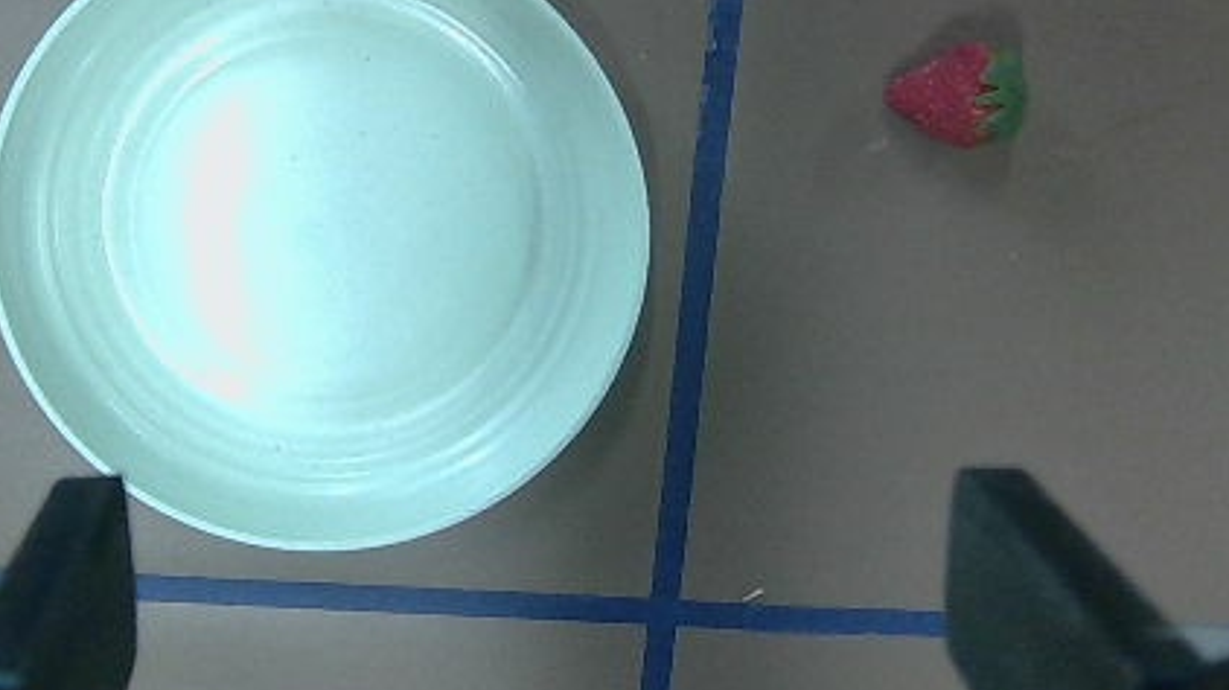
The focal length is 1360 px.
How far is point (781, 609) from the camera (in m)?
0.460
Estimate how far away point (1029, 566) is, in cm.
12.4
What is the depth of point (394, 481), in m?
0.432
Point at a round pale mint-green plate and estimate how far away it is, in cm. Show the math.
Location: (315, 208)
Edges: (87, 457), (544, 0)
Apparent size = sqrt((544 - 87)**2 + (457 - 0)**2) = 646 px
True size ~ 19.8 cm
Distance from the camera = focal length * true size / apparent size = 1360 * 19.8 / 646 = 41.7 cm
